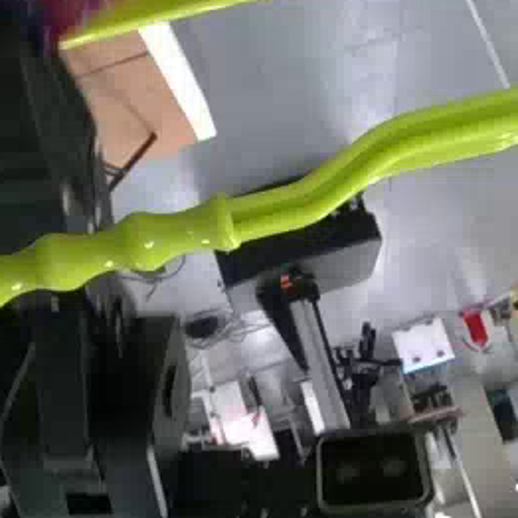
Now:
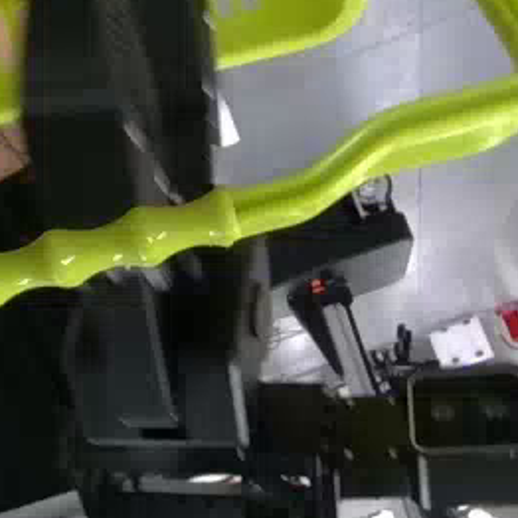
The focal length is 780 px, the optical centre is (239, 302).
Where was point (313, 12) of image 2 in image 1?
moved
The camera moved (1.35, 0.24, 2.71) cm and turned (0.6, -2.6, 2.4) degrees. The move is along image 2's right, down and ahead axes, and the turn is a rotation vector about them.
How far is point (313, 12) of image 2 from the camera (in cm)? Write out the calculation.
In image 1: it moved, so can't triangulate
Depth ≈ 32.9 cm
